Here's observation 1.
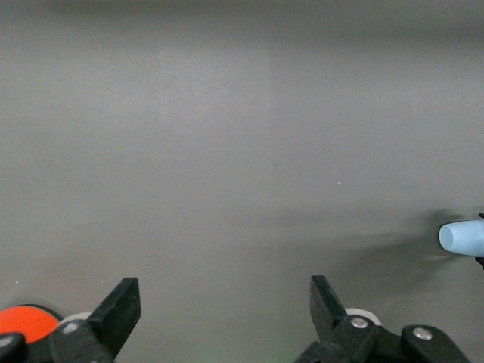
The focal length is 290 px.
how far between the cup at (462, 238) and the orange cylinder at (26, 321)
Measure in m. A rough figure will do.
I get 0.90 m.
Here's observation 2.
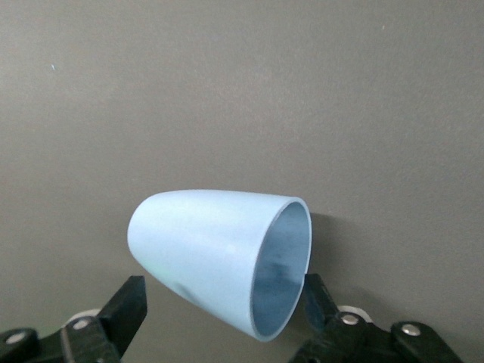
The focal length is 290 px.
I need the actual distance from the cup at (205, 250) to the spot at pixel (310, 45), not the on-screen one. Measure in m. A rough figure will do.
0.15 m or so.
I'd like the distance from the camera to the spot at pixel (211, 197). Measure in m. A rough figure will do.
Depth: 0.17 m.
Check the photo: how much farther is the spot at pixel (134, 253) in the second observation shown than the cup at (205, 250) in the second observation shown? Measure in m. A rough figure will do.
About 0.04 m further away.
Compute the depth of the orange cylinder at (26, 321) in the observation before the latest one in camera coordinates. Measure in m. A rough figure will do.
Close to 0.60 m.
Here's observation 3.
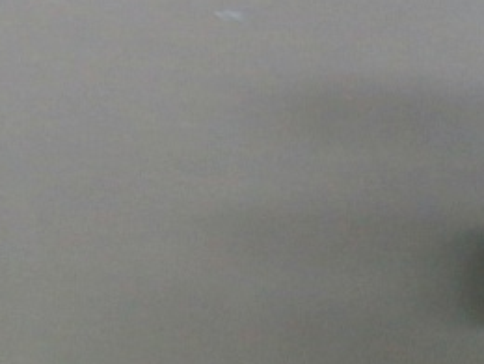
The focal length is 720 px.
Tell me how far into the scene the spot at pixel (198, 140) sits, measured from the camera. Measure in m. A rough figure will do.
0.48 m or so.
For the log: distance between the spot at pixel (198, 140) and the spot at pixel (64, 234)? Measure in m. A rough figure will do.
Roughly 0.12 m in a straight line.
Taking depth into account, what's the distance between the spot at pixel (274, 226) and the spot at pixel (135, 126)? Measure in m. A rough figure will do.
roughly 0.12 m
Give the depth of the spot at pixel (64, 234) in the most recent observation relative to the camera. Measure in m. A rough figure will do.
Its depth is about 0.50 m.
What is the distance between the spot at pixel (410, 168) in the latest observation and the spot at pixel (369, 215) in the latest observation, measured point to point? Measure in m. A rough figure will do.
~0.04 m
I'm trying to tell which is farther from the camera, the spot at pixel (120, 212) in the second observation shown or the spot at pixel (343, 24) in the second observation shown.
The spot at pixel (120, 212) in the second observation shown is the more distant one.
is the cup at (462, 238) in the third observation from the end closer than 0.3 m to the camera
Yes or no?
No.
